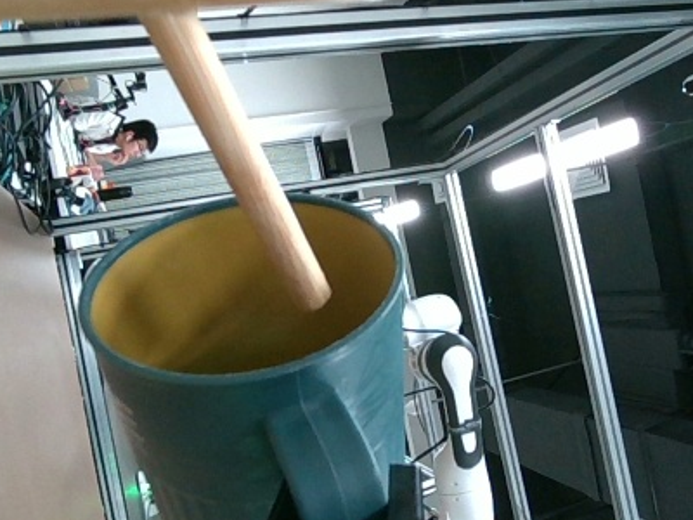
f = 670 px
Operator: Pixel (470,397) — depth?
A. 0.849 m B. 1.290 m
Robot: B
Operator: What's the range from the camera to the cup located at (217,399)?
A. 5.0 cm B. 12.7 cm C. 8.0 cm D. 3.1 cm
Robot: B
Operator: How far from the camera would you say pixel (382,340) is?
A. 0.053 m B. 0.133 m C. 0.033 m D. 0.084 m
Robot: B
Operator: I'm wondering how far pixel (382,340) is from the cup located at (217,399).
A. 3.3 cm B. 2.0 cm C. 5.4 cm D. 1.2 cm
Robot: A
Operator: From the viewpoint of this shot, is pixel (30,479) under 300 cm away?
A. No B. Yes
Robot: B
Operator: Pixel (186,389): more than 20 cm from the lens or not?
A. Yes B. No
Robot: B
